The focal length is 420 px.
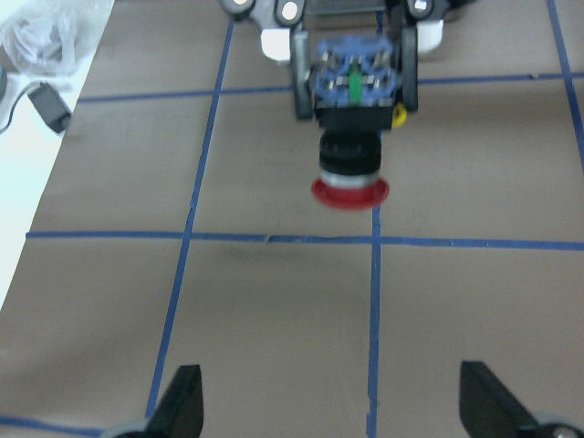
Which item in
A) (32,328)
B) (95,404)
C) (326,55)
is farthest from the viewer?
(32,328)

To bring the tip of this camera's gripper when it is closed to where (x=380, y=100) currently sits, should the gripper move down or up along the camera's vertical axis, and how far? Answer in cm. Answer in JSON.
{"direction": "up", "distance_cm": 12.9}

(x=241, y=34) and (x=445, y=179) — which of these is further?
(x=241, y=34)

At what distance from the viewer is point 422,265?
1.563 ft

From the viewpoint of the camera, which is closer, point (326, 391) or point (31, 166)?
point (326, 391)

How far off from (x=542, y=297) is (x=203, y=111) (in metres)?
0.488

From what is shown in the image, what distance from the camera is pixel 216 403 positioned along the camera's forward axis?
453mm

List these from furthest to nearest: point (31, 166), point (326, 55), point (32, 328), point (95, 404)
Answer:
point (31, 166) > point (32, 328) > point (95, 404) > point (326, 55)

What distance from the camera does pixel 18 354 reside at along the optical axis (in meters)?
0.509

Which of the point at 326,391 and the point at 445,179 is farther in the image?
the point at 445,179

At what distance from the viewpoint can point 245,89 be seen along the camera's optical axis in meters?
0.613

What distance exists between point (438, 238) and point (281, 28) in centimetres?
30.8

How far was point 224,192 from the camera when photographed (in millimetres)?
552

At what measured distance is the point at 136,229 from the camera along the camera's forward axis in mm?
551

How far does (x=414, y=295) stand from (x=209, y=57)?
0.460 m

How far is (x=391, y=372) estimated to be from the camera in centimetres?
43.9

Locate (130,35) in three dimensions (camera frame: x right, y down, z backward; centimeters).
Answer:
(-27.2, -30.2, -69.4)

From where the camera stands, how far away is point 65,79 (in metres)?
0.721

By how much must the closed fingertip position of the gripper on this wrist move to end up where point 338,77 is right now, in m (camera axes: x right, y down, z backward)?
(0.014, -0.144, -0.094)

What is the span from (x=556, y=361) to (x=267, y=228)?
1.111 ft

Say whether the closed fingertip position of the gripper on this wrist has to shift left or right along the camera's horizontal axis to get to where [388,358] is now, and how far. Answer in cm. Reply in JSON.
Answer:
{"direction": "right", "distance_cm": 8.5}

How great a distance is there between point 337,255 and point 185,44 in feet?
1.389

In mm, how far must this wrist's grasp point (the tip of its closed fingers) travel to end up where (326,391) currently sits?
308

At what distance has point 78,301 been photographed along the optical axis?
0.524 m

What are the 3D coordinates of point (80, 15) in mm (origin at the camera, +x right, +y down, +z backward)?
(-396, -374, -774)

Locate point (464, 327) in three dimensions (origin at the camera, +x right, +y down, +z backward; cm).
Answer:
(17.7, 11.5, -44.6)

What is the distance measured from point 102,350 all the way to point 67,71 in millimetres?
502
